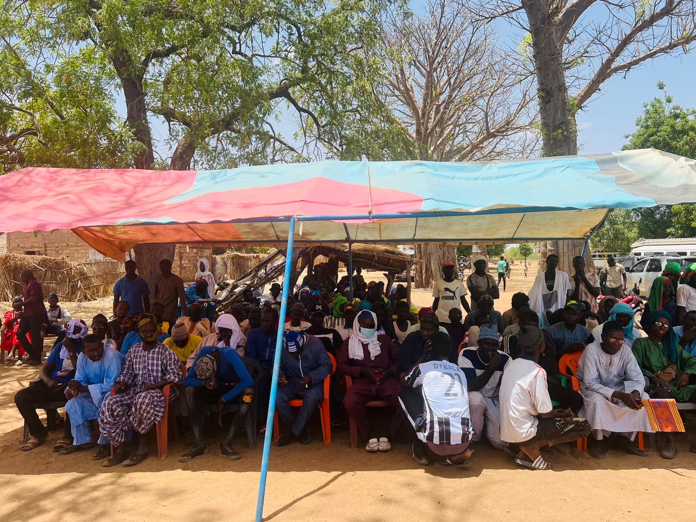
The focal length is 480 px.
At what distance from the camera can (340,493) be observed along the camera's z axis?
3.88 metres

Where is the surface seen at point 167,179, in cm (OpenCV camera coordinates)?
(-231, -105, 621)

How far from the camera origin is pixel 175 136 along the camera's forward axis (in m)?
12.0

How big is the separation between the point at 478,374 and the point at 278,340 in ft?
6.93

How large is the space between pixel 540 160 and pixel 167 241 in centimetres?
564

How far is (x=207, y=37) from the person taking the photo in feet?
33.7

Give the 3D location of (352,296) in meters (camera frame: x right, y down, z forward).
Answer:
(0.07, 0.62, 8.60)

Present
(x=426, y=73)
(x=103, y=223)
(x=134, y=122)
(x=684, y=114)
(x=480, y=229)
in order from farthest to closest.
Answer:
(x=684, y=114)
(x=426, y=73)
(x=134, y=122)
(x=480, y=229)
(x=103, y=223)

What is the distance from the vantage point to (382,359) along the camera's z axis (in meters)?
5.20

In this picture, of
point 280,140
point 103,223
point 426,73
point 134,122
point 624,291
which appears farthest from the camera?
point 426,73

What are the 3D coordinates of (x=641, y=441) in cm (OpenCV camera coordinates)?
(277, 171, 458)

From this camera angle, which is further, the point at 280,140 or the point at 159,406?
the point at 280,140

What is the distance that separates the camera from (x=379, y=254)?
12750mm

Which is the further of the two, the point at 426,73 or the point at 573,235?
the point at 426,73

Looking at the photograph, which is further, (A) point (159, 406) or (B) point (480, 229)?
(B) point (480, 229)

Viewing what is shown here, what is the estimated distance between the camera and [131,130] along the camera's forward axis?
10.0m

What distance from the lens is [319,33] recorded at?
38.7 feet

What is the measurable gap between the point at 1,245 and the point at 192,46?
51.8 feet

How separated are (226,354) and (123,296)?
9.66 ft

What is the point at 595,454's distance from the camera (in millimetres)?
4477

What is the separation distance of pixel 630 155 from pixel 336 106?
8.15m

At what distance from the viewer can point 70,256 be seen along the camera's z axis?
2070 centimetres

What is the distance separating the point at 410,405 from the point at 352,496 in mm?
988
